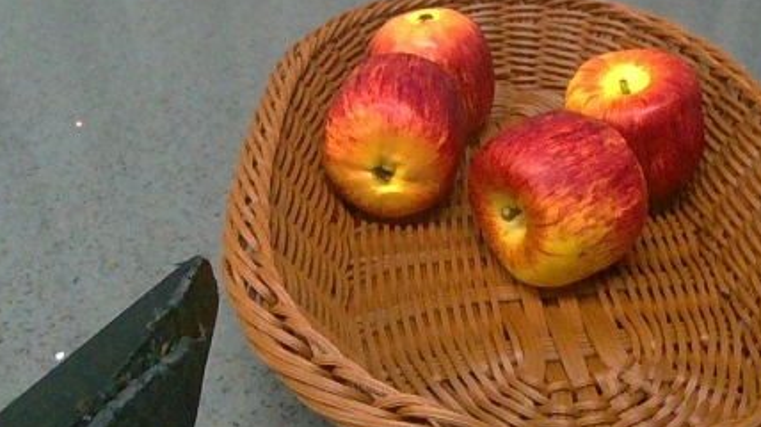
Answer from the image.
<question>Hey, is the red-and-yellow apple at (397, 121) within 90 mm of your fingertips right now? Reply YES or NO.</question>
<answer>NO</answer>
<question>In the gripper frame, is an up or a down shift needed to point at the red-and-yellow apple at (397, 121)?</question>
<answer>down</answer>
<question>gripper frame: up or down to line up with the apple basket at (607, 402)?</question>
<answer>down</answer>
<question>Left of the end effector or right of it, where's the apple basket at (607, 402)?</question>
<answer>right</answer>
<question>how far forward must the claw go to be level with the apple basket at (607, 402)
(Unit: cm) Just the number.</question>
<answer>8.5</answer>
